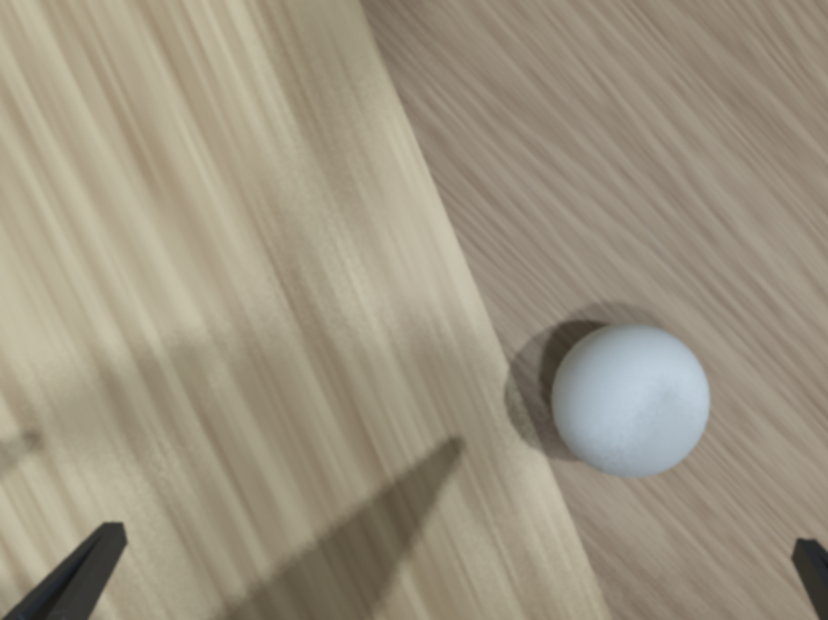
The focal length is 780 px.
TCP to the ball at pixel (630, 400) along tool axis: 7 centimeters
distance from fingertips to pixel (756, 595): 16 centimeters
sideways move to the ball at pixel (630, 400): Right: 4 centimeters
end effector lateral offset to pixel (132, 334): Left: 10 centimeters
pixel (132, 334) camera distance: 22 centimeters
